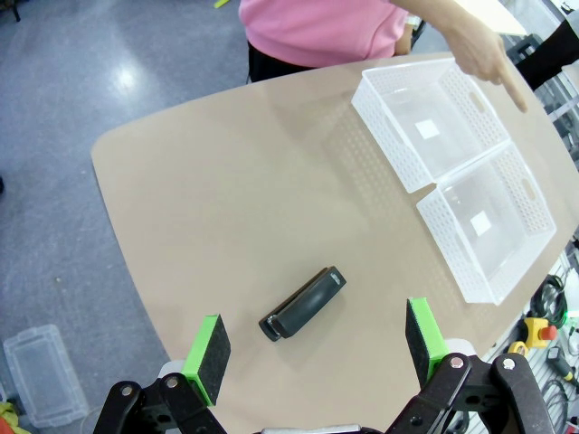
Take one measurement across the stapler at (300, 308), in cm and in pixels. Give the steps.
True span ~ 12.1 cm
Edges: (267, 335), (341, 275)
Span in the image = sqrt((341 - 267)**2 + (335 - 275)**2) = 95 px
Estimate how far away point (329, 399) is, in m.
0.40
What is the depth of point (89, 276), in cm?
112.9
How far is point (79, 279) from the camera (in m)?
1.11
